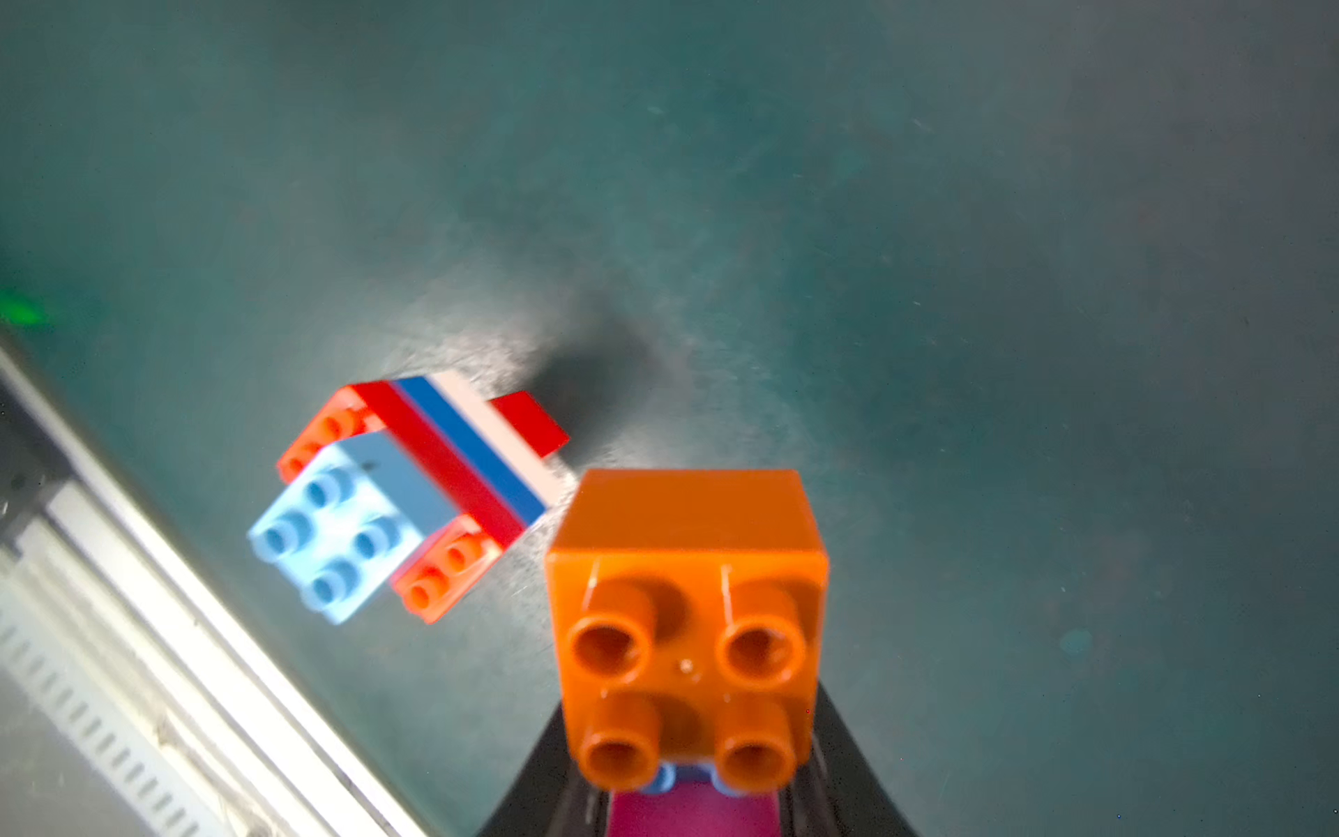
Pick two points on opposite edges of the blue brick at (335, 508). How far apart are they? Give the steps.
Real size: about 3.2 cm
Edge pixels: (302, 472), (394, 571)
Size in pixels = sqrt((394 - 302)^2 + (571 - 472)^2) = 135 px
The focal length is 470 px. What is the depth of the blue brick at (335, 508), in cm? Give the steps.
Depth = focal length * real size / size in pixels = 470 * 3.2 / 135 = 11.1 cm
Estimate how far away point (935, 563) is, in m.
0.23
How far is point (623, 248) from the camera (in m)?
0.22
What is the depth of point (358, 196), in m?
0.23
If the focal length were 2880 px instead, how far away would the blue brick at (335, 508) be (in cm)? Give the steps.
Depth = focal length * real size / size in pixels = 2880 * 3.2 / 135 = 68.3 cm
